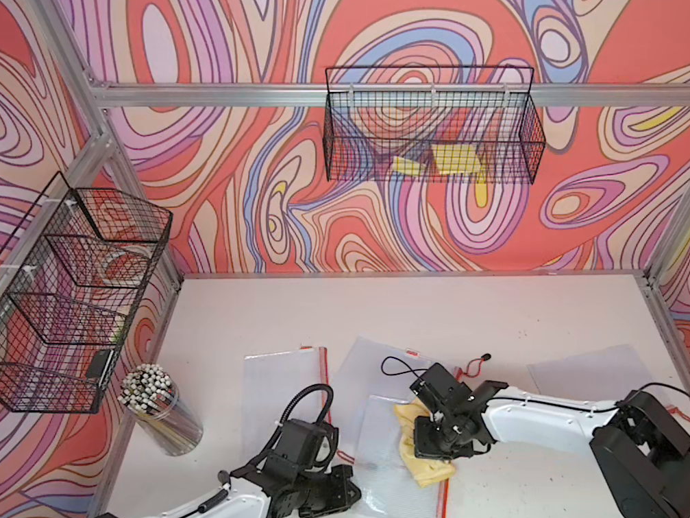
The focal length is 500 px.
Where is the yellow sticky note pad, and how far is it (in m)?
(451, 157), 0.915 m
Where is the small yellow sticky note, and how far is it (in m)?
(403, 165), 0.839 m
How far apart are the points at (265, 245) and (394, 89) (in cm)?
48.8
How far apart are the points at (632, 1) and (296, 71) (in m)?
0.577
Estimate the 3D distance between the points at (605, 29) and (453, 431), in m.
0.723
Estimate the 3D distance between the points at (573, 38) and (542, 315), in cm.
55.1
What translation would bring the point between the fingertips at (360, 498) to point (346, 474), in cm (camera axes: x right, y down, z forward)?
-1.7, -6.5, -7.9
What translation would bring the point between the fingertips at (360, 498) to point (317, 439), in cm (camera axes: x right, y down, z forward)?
-5.4, -13.4, -13.5
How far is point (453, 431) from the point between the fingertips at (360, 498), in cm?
26.3
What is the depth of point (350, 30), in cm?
85.7
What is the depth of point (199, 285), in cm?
124.3
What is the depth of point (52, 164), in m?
0.831
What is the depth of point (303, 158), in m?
1.035
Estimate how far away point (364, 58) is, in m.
0.893
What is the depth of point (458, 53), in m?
0.893
